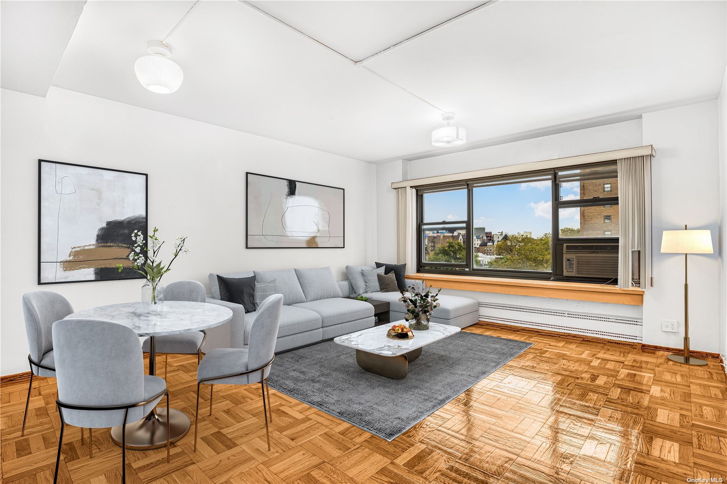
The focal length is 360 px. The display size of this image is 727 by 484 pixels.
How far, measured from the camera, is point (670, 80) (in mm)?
3416

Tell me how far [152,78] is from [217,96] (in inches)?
47.3

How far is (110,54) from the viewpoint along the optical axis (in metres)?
2.88

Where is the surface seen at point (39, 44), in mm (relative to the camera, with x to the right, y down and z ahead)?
(-2255, -1377, 2537)

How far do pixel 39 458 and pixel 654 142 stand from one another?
20.2 ft

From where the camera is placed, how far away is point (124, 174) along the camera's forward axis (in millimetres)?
3891

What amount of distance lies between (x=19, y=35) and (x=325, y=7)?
205cm

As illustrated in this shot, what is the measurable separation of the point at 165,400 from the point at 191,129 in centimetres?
310

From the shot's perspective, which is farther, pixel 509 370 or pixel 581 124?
pixel 581 124

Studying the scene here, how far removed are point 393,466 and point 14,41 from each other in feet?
12.1

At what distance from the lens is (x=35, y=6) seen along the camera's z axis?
2.14 m

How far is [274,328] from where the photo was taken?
233 cm

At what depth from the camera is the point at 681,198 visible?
13.4 feet

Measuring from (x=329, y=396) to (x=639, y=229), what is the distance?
4.00 metres

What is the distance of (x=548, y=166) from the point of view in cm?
495

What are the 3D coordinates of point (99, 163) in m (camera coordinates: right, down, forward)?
(-2.70, -0.81, 3.74)

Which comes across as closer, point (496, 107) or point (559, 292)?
point (496, 107)

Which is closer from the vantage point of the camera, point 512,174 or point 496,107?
point 496,107

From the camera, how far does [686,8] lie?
2363mm

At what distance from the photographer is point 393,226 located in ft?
22.0

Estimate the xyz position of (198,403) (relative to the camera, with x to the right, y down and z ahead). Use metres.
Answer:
(-1.04, 1.01, 2.29)

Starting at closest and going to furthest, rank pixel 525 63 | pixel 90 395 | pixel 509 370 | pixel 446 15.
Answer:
pixel 90 395
pixel 446 15
pixel 525 63
pixel 509 370

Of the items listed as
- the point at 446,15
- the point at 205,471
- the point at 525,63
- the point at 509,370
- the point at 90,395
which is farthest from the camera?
the point at 509,370
